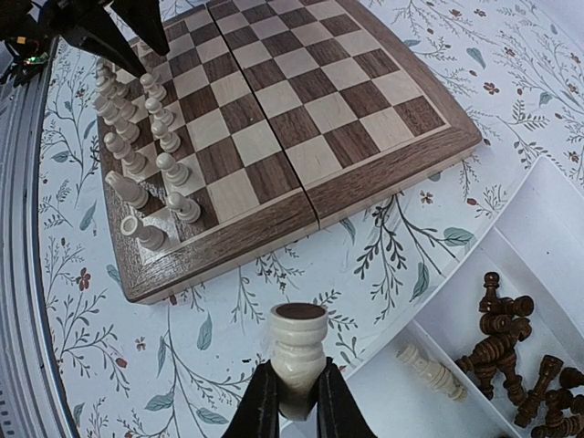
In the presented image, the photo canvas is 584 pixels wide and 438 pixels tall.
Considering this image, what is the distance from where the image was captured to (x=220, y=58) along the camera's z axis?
0.817 ft

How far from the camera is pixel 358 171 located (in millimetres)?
199

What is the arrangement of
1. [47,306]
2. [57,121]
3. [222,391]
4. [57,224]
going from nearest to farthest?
[222,391], [47,306], [57,224], [57,121]

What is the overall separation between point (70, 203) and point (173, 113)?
13.9 cm

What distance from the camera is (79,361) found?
200 mm

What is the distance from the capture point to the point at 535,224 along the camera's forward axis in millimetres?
194

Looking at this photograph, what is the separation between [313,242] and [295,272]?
2.4cm

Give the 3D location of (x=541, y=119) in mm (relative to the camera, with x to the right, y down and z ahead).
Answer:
(242, -96, 226)

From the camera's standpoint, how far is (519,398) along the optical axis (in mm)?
147

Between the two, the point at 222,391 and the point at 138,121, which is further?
the point at 138,121

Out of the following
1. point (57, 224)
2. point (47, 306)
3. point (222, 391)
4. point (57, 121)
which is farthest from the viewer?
point (57, 121)

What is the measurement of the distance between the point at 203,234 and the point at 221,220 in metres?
0.015

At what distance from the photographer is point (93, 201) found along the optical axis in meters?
0.246

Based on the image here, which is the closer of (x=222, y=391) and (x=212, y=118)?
(x=222, y=391)

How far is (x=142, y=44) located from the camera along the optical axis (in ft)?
0.892

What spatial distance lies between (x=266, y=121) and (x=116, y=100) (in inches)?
5.27

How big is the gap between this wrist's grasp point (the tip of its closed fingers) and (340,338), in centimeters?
10.5

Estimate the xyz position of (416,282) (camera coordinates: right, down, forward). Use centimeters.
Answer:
(8.3, 4.4, 19.6)

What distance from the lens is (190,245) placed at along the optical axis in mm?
195

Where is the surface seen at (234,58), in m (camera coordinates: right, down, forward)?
(-0.051, -0.139, 0.247)

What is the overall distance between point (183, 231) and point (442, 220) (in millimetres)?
181

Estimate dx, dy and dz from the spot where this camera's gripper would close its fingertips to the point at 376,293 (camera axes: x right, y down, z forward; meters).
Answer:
(0.054, -0.002, 0.104)

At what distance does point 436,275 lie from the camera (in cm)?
19.6

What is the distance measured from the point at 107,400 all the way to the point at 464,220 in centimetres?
31.0

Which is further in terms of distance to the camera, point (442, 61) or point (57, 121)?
point (57, 121)

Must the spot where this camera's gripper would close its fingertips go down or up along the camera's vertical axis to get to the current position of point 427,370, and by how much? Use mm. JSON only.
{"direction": "down", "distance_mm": 42}

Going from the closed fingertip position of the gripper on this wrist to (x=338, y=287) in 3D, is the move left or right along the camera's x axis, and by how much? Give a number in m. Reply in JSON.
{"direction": "right", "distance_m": 0.028}
